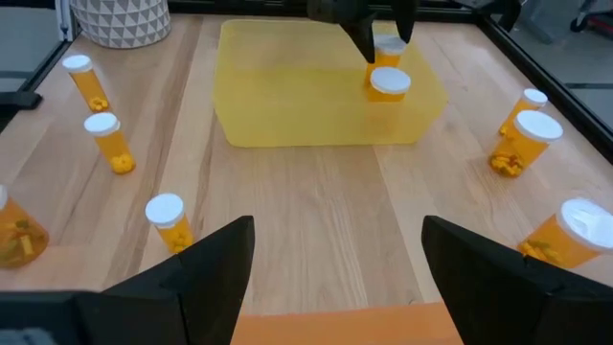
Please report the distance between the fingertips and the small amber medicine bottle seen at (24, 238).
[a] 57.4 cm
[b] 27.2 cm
[b] 27.2 cm
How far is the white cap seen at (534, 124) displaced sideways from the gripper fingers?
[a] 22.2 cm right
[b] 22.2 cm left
[a] 22.2 cm right
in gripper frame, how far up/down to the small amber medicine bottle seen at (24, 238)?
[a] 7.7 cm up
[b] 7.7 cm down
[b] 7.7 cm down
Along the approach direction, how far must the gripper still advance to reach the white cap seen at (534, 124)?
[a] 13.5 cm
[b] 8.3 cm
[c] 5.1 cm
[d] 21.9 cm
[d] 21.9 cm
